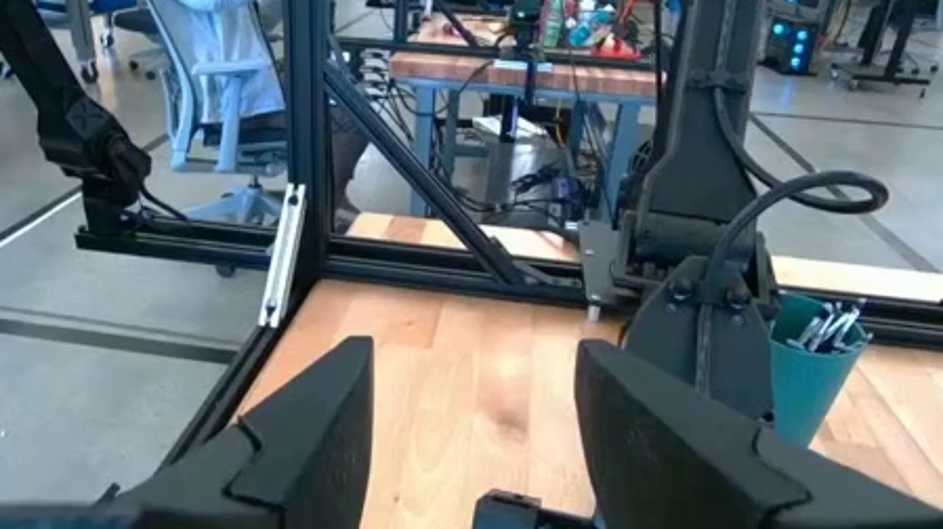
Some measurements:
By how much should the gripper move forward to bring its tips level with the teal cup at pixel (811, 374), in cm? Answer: 29.8
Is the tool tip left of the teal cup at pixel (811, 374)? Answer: yes
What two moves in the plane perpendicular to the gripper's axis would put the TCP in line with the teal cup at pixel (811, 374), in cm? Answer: right 25.0, down 18.0
